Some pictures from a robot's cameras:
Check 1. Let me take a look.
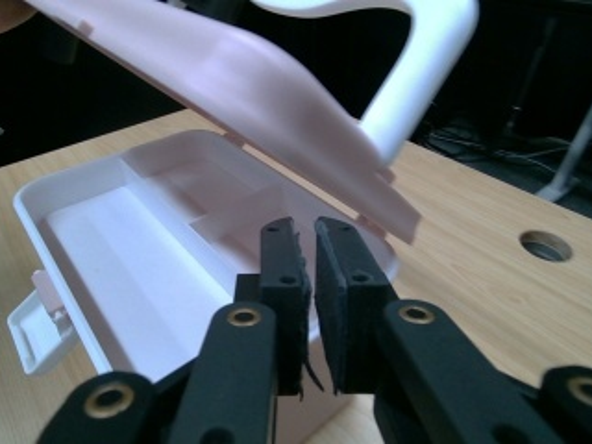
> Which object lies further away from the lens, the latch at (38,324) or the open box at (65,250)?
For the latch at (38,324) versus the open box at (65,250), the deeper object is the open box.
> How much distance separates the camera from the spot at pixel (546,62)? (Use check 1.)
The scene depth at the spot at pixel (546,62) is 1.834 meters.
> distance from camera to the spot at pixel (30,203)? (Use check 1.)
By my estimate, the spot at pixel (30,203) is 0.261 meters from the camera.
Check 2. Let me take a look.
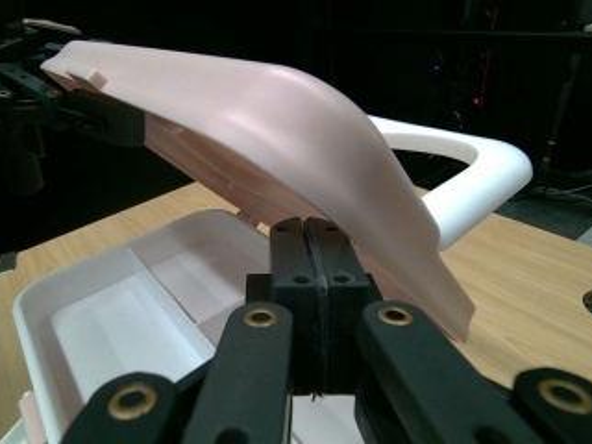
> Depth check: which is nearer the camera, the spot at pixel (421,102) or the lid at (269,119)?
Between the spot at pixel (421,102) and the lid at (269,119), the one more in the foreground is the lid at (269,119).
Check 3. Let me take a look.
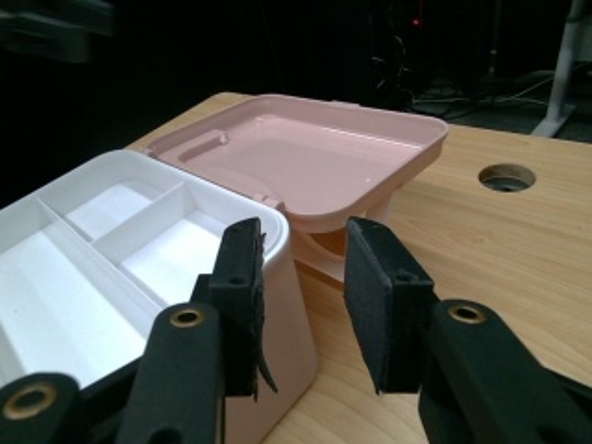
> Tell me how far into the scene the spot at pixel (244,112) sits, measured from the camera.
The camera sees the spot at pixel (244,112) at a depth of 0.413 meters.
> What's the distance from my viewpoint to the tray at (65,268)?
Along the camera's viewing axis, the tray at (65,268) is 0.260 meters out.
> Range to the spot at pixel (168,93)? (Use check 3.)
From where the picture was taken, the spot at pixel (168,93) is about 1.237 meters away.
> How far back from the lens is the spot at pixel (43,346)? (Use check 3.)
The spot at pixel (43,346) sits 0.211 meters from the camera.
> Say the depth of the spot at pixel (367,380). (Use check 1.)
From the lens, the spot at pixel (367,380) is about 0.078 meters away.
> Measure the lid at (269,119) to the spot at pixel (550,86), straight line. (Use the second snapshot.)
The direct distance between the lid at (269,119) and the spot at pixel (550,86) works out to 2.077 meters.
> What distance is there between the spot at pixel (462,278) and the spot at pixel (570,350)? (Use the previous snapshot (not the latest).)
Going straight from the spot at pixel (462,278) to the spot at pixel (570,350) covers 0.109 meters.
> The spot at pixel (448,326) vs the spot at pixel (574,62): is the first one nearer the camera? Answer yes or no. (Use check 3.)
yes
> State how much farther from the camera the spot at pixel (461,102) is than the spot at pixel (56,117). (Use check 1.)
Taking the spot at pixel (56,117) as the reference, the spot at pixel (461,102) is farther away by 1.120 meters.
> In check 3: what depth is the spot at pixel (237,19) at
Along the camera's viewing axis, the spot at pixel (237,19) is 1.397 meters out.
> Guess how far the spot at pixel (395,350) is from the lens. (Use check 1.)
The estimated depth of the spot at pixel (395,350) from the camera is 0.064 meters.
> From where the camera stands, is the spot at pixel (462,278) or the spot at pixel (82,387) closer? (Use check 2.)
The nearer to the camera, of the spot at pixel (462,278) and the spot at pixel (82,387), is the spot at pixel (82,387).
